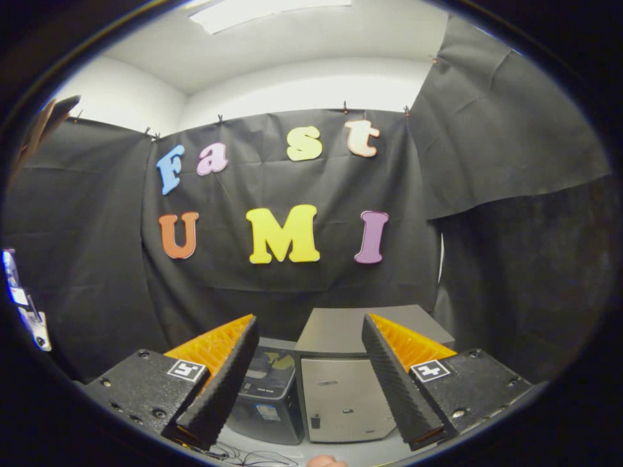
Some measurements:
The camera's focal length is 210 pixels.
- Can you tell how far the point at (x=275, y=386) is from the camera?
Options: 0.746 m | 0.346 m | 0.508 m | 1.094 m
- 0.508 m
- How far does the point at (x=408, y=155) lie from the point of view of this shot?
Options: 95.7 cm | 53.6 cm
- 95.7 cm
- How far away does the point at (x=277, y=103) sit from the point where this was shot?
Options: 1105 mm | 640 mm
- 1105 mm
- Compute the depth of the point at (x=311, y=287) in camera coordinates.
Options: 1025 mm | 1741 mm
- 1025 mm
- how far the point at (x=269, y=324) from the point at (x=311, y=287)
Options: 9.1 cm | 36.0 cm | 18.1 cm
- 36.0 cm
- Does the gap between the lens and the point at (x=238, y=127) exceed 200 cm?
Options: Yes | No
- No
